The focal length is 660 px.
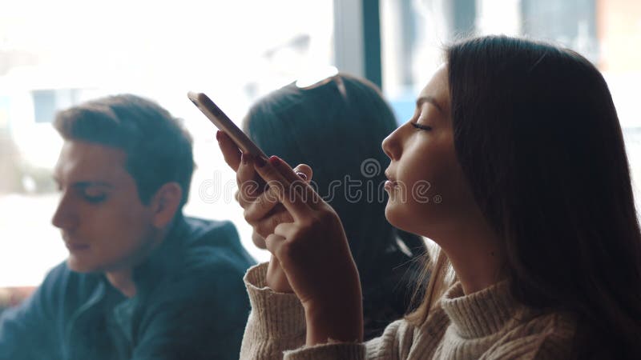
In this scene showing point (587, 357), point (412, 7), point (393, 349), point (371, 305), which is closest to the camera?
point (587, 357)

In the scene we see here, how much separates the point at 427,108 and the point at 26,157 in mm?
757

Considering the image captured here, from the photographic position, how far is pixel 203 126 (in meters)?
1.19

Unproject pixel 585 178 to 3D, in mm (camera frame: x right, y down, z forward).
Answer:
(290, -2, 723)

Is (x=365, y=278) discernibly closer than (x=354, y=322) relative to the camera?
No

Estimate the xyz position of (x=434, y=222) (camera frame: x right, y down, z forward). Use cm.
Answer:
(13, 5, 76)

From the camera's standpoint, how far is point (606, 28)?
5.44 ft

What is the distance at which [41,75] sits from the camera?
1183mm

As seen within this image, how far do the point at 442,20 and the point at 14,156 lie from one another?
0.99 metres

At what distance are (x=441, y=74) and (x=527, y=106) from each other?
12 centimetres

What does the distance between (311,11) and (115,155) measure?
0.54 m

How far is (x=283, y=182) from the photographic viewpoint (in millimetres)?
767

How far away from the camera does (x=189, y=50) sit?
1237 millimetres

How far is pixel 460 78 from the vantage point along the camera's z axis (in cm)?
75

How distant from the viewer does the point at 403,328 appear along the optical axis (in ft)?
2.94

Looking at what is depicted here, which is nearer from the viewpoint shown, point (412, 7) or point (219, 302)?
point (219, 302)

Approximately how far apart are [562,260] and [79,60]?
0.89 metres

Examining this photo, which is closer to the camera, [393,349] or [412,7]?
[393,349]

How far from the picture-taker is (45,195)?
3.82 feet

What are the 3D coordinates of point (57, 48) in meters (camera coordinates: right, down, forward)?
(-0.47, -0.24, 1.18)

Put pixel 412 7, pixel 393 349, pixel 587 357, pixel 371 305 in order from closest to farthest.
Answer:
pixel 587 357 < pixel 393 349 < pixel 371 305 < pixel 412 7

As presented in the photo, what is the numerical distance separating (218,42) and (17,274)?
0.58 m

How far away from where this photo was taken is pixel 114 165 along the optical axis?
1130 mm
